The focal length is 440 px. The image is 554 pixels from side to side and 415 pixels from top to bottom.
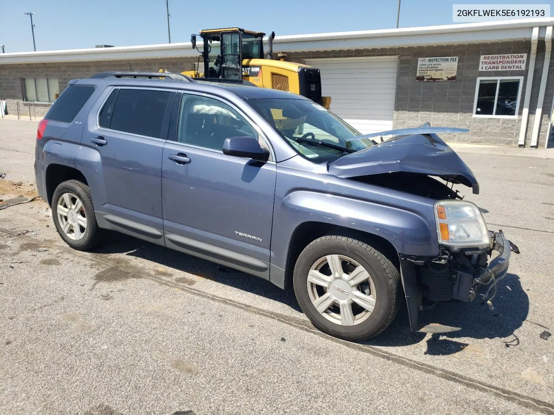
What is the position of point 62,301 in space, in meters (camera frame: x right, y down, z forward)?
(-1.81, 0.80, 3.68)

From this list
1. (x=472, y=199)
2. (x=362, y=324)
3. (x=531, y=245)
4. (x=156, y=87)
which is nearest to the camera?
(x=362, y=324)

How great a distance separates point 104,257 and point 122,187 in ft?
3.09

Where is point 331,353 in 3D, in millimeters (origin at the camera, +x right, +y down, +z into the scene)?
(380, 1021, 3047)

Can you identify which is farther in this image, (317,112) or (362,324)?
(317,112)

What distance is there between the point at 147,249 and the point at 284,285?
2.21 metres

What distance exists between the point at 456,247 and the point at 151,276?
2.84 meters

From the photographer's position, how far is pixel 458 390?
2.69 meters

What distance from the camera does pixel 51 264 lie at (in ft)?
14.6

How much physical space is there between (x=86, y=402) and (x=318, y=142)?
8.37 ft

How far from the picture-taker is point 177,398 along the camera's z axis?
8.42 feet

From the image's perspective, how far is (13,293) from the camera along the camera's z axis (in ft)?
12.5

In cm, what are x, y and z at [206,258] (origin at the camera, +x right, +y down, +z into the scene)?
(-63, 46, 388)

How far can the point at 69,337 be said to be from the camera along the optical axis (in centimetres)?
315

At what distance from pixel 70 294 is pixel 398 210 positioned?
287 centimetres

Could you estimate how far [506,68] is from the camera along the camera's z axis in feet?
51.6

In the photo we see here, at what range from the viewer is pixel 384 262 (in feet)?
9.66

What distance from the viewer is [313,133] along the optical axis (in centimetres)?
395

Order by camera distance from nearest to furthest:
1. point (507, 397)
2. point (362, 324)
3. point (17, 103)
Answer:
point (507, 397) < point (362, 324) < point (17, 103)

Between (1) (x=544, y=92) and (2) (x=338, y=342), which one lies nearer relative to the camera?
(2) (x=338, y=342)

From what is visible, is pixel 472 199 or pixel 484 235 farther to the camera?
pixel 472 199

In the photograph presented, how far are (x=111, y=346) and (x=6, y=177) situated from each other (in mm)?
7222

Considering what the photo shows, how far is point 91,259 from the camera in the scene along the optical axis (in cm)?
465
